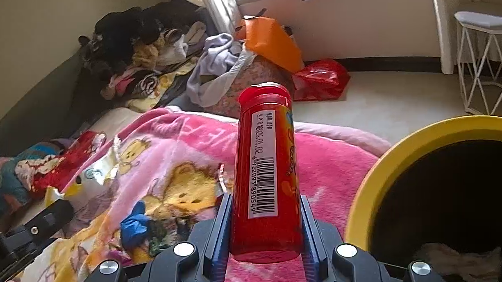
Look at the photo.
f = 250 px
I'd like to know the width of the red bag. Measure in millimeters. 343
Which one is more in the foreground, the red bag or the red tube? red tube
